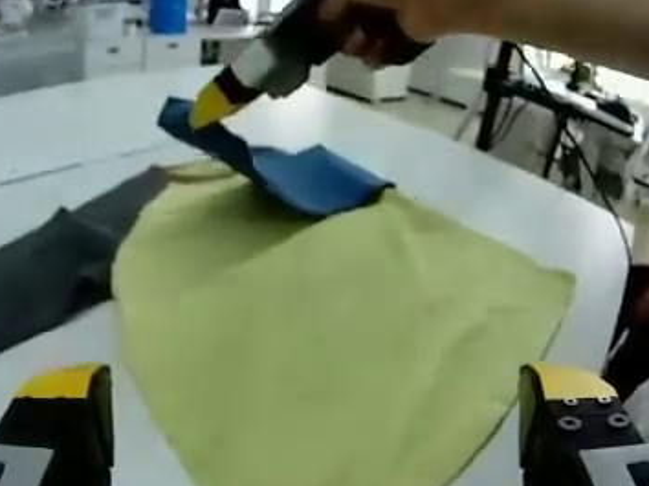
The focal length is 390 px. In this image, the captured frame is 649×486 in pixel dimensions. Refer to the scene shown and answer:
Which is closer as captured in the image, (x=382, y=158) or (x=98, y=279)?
(x=98, y=279)

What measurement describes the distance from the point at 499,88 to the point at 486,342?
2.279 ft

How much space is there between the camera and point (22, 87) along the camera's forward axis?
0.804m

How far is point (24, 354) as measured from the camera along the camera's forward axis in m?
0.195

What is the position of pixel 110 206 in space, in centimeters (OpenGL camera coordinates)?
(-21.9, 3.4, -35.6)

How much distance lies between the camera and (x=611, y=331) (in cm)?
29.2

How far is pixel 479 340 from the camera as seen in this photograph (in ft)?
0.897

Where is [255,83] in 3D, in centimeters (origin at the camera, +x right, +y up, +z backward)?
(-4.6, 10.7, -24.3)

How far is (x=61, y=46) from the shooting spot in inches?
33.34

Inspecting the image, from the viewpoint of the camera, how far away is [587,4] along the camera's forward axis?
0.153 meters

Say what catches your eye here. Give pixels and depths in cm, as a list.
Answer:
- blue sleeve (297, 169): 47.8 cm
- yellow-green shirt (334, 307): 28.9 cm

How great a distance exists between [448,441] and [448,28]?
0.813 ft

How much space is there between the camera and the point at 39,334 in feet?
0.698

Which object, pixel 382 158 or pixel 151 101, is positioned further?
pixel 151 101

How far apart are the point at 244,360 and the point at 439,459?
0.132 m

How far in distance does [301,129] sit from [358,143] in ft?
0.341

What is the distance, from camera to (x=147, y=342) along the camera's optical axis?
9.08 inches

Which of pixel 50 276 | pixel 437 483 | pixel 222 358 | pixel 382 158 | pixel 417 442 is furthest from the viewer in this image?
pixel 382 158
